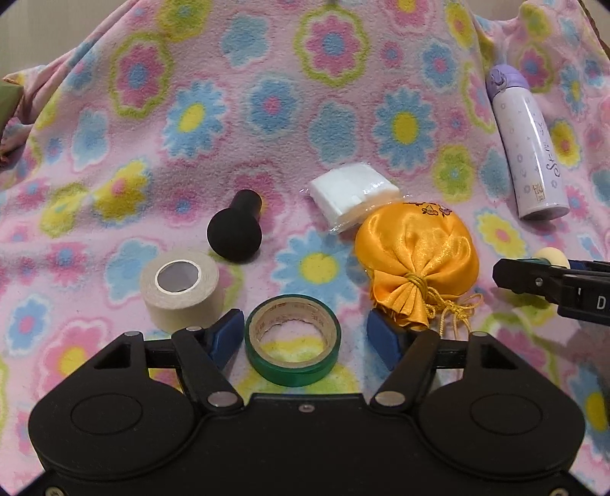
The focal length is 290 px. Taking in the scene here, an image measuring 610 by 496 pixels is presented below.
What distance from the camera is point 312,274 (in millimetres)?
185

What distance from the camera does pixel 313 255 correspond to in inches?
7.80

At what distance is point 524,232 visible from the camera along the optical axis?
0.221 m

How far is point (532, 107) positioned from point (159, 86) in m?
0.381

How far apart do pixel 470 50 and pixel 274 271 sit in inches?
11.90

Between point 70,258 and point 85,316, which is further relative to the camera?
point 70,258

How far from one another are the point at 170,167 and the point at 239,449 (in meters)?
0.209

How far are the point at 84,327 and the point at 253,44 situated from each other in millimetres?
251

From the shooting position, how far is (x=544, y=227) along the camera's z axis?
0.226 meters

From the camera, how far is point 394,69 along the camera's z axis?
0.695 feet

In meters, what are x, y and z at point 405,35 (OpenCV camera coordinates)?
(0.091, -0.200, 0.199)

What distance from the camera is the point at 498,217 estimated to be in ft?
0.775

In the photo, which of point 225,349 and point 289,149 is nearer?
point 225,349

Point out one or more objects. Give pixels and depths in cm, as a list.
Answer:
- green tape roll [293,339]: 14.7 cm
- flowered blanket [267,126]: 21.3 cm
- black applicator [236,228]: 18.0 cm

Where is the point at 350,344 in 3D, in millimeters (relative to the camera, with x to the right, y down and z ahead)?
(22, 51, 145)

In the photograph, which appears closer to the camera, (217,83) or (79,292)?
(79,292)

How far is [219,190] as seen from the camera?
0.219m

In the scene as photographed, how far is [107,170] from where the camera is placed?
20.0 centimetres
